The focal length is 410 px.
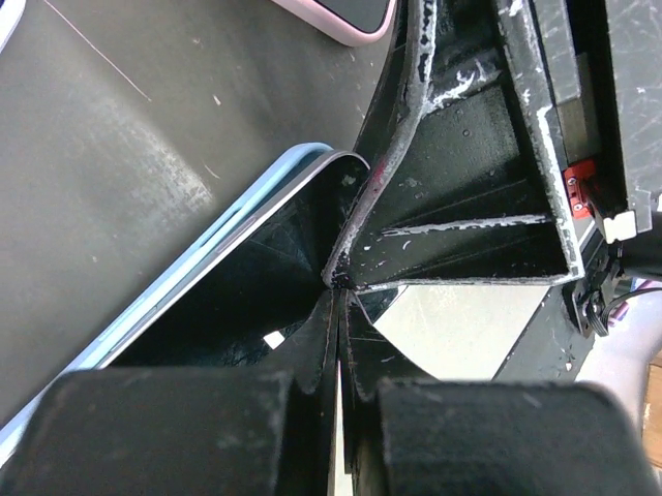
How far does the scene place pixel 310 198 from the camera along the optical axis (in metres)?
0.141

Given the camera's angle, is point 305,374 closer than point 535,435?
No

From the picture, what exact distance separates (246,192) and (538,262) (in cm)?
9.9

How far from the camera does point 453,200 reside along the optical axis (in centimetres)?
11.1

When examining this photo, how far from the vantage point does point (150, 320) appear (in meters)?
0.125

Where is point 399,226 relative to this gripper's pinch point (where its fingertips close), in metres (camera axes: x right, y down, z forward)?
(0.018, -0.026, -0.029)

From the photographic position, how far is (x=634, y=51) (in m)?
0.073

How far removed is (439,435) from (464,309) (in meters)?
0.233

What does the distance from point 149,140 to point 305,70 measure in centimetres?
6.5

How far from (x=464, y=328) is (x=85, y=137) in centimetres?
22.3

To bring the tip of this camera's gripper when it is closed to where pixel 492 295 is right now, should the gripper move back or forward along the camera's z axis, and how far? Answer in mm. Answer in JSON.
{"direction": "forward", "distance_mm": 120}

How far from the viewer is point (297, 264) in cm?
14.6

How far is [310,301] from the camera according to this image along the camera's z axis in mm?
153

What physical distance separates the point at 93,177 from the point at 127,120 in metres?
0.020

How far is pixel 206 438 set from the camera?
0.101 ft

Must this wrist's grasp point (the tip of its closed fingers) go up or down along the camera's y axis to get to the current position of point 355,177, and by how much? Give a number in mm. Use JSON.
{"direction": "up", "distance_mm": 45}

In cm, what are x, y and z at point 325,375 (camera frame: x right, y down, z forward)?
(-0.2, 2.4, 7.5)

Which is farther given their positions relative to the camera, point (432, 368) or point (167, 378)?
point (432, 368)

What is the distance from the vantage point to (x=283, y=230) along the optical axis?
14.0 cm

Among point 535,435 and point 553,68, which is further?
point 553,68

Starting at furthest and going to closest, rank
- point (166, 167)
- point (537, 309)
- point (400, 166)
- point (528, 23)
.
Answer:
point (537, 309) > point (166, 167) > point (400, 166) > point (528, 23)

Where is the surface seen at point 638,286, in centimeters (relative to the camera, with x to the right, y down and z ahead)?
(29.8, 3.8, 39.4)

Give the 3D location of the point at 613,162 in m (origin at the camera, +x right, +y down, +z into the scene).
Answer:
(0.064, -0.020, 0.092)

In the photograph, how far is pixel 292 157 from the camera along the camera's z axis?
0.153 metres

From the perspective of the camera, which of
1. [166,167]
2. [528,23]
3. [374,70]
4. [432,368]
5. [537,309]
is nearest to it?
[528,23]

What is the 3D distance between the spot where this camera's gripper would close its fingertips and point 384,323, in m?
0.065

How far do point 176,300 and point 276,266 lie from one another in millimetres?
35
